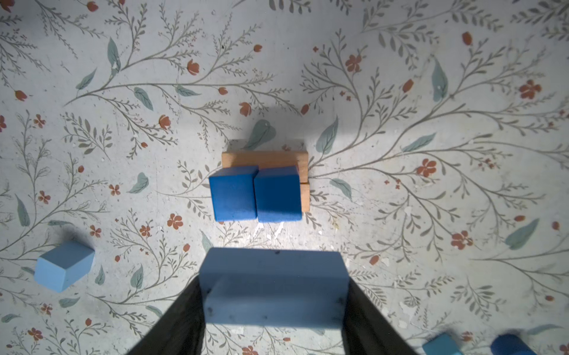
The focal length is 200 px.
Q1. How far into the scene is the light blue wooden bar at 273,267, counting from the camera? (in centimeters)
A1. 8.4 cm

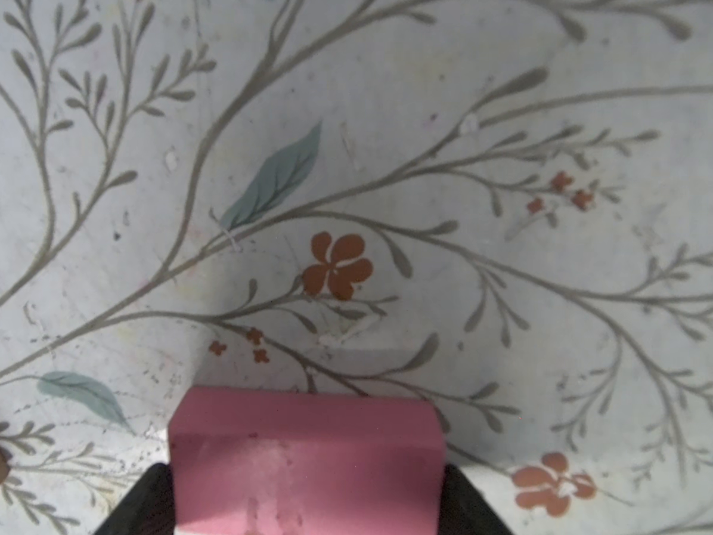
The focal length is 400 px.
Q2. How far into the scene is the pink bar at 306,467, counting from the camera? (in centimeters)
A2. 8.7 cm

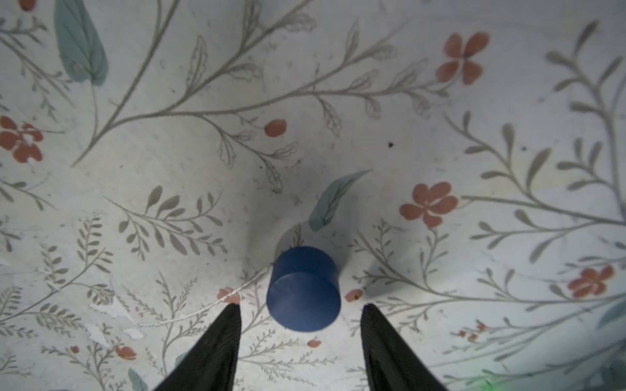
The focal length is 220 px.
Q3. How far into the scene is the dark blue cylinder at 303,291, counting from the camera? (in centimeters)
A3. 8.4 cm

